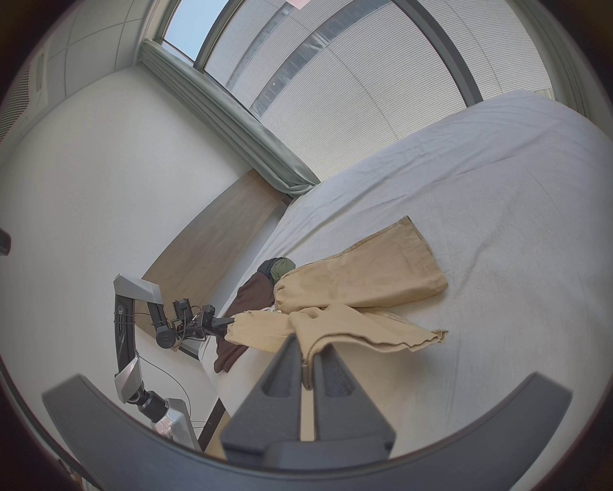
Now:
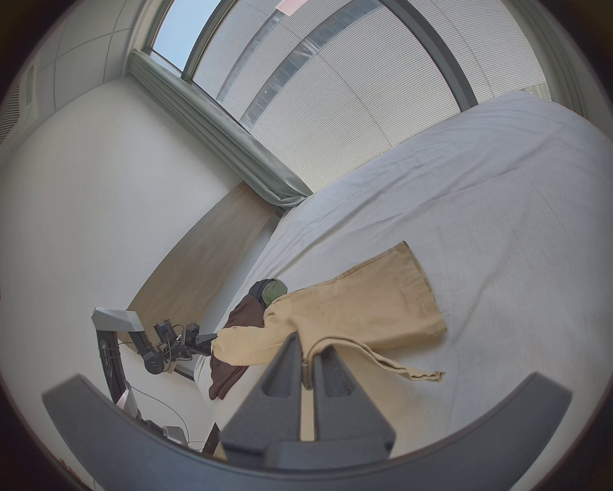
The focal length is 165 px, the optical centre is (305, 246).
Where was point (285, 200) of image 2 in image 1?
[293, 188]
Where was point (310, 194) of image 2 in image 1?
[318, 182]
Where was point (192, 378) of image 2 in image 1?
[196, 357]
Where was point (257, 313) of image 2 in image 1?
[266, 288]
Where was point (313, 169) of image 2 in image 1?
[322, 158]
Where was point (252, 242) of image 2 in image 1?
[260, 227]
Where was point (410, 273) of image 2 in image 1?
[413, 241]
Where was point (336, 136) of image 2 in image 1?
[345, 127]
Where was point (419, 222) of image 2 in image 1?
[421, 201]
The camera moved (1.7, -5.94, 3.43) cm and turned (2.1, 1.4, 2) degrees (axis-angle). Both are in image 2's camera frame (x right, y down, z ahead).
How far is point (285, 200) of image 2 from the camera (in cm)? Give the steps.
Match in image 1: (293, 188)
Lens distortion: small
With the camera's turn undone = (293, 188) rotated by (-2.1, -1.4, -2) degrees = (287, 195)
Shift in y = 195 - 200 = -5 px, too small to triangulate
Depth ≈ 135.7 cm
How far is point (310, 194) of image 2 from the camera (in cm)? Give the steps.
Match in image 1: (318, 182)
Lens distortion: small
With the camera's turn undone = (318, 182) rotated by (-2.1, -1.4, -2) degrees = (312, 189)
Shift in y = 189 - 194 = -5 px, too small to triangulate
Depth ≈ 139.1 cm
